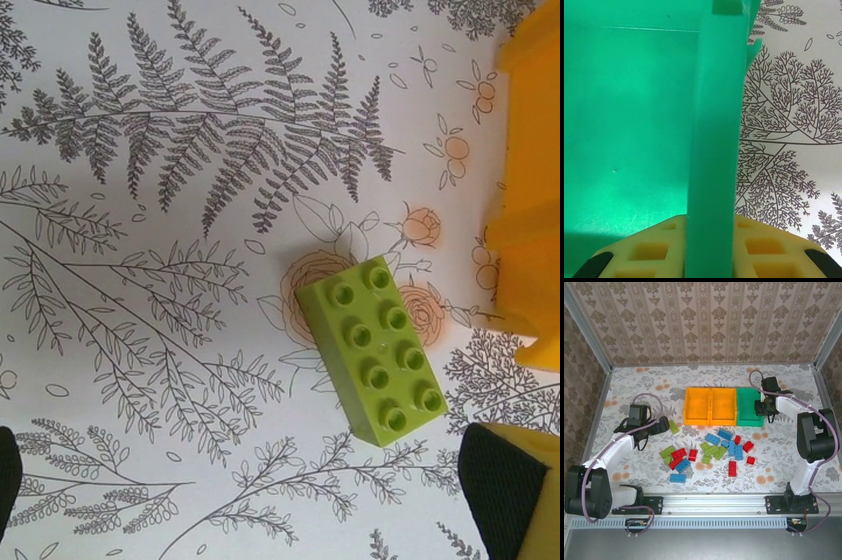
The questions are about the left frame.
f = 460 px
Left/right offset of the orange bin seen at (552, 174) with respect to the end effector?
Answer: 5.2 inches right to line up with the orange bin seen at (552, 174).
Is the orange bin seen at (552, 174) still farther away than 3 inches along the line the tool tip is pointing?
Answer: yep
